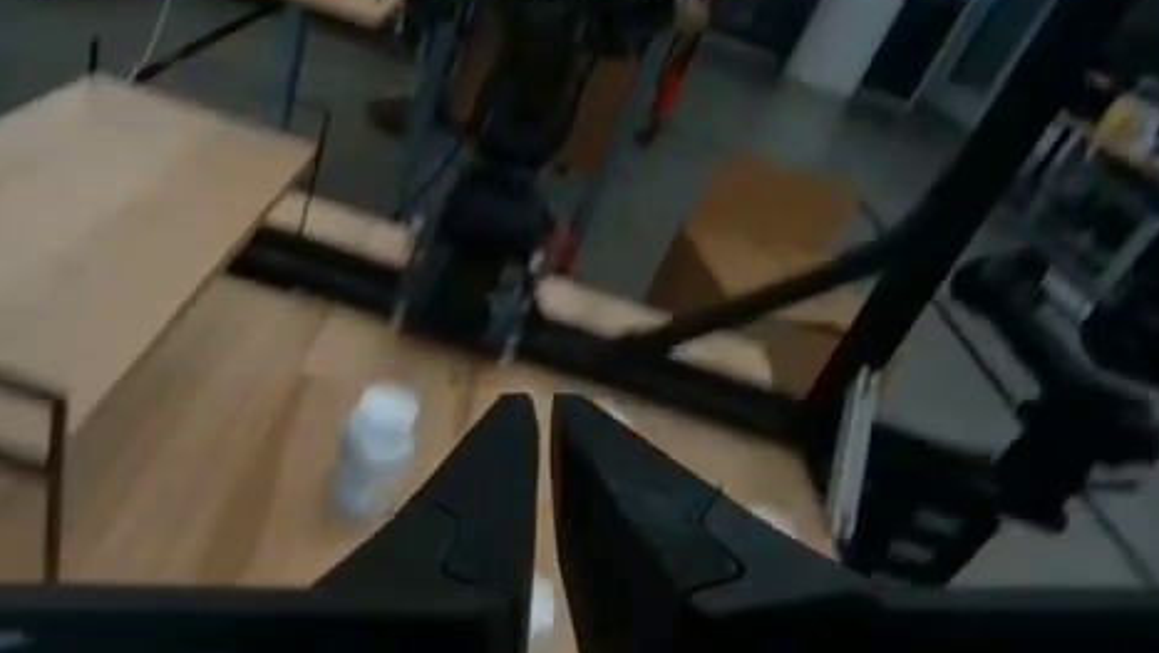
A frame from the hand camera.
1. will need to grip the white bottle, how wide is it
0.047 metres
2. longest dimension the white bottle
0.094 metres
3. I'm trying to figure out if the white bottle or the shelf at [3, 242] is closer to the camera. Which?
the shelf
